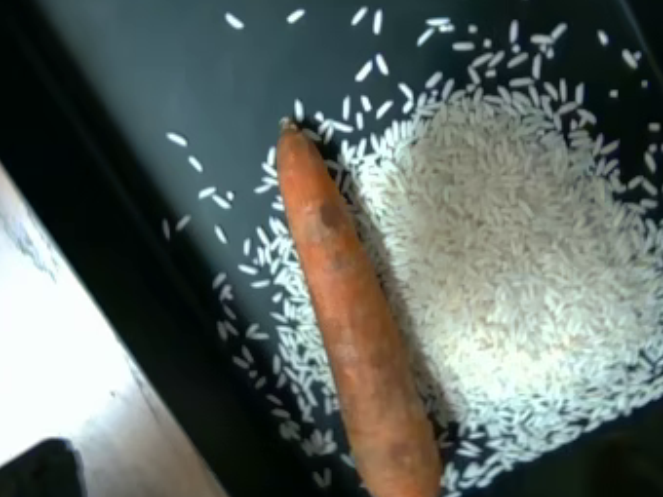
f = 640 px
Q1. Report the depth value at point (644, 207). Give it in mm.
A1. ~206 mm

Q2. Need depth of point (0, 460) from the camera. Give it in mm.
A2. ~239 mm

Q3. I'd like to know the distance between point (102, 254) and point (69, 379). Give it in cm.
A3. ~7 cm

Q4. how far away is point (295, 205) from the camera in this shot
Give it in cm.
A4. ~20 cm

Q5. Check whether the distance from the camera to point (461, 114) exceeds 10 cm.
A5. yes

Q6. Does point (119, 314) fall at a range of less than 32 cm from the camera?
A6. yes

